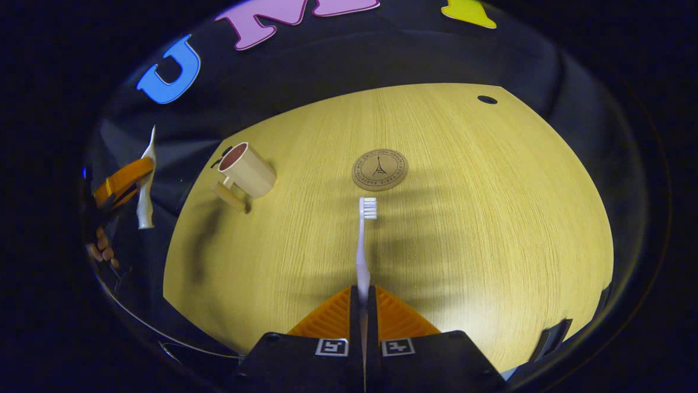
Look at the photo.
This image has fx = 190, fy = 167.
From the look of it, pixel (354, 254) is 230 millimeters from the camera.
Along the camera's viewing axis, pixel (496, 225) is 189 millimeters out.
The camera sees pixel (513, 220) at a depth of 181 millimeters.
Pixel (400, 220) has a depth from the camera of 240 millimeters.
